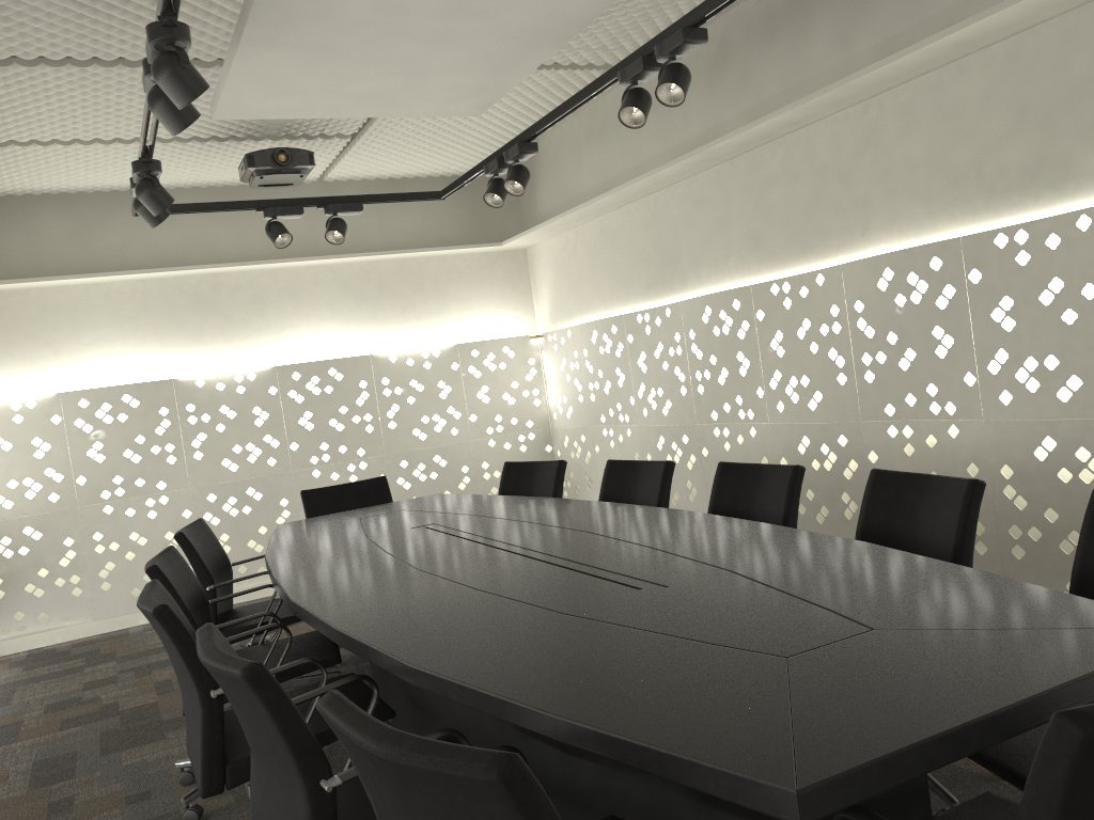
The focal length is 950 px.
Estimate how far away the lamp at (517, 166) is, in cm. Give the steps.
Edges: (527, 141), (511, 194)
Physical size ≈ 23.0 cm
Apparent size = √((527 - 511)² + (194 - 141)²) = 55 px
Depth = focal length · physical size / apparent size = 950 · 23.0 / 55 = 397.3 cm
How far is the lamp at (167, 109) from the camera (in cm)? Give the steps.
Edges: (142, 62), (196, 120)
Physical size ≈ 20.6 cm
Apparent size = √((196 - 142)² + (120 - 62)²) = 79 px
Depth = focal length · physical size / apparent size = 950 · 20.6 / 79 = 247.7 cm
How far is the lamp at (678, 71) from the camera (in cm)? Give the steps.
Edges: (694, 26), (663, 105)
Physical size ≈ 25.0 cm
Apparent size = √((694 - 663)² + (105 - 26)²) = 85 px
Depth = focal length · physical size / apparent size = 950 · 25.0 / 85 = 279.4 cm
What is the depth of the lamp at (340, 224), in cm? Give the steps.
Edges: (339, 203), (339, 245)
Physical size ≈ 19.6 cm
Apparent size = 245 - 203 = 42 px
Depth = focal length · physical size / apparent size = 950 · 19.6 / 42 = 443.3 cm
